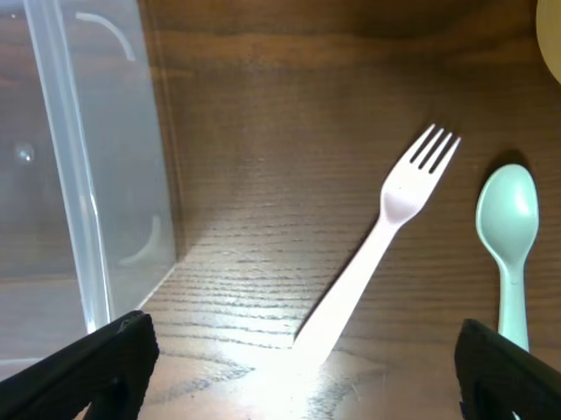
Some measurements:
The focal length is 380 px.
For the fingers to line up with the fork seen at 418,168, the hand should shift 0.065 m right.
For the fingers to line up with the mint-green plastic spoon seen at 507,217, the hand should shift 0.112 m right.
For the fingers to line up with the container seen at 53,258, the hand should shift 0.158 m left.
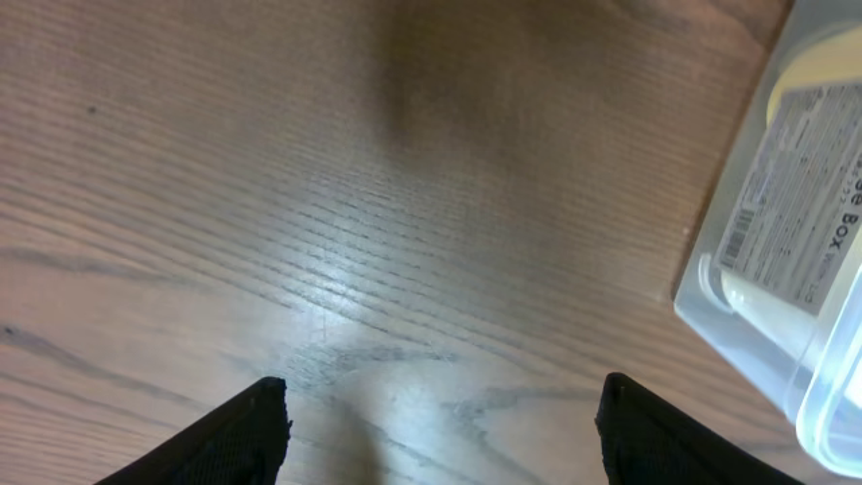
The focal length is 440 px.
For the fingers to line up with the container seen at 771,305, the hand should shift 0.129 m right.
